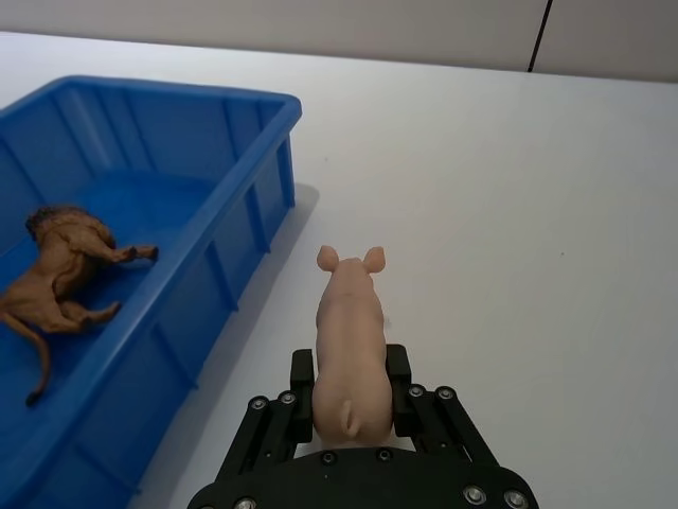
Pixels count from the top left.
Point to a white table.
507,212
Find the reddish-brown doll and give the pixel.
59,270
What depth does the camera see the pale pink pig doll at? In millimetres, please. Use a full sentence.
In this image, the depth of the pale pink pig doll is roughly 157 millimeters.
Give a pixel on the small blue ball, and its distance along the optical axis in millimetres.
I can't find the small blue ball in this picture.
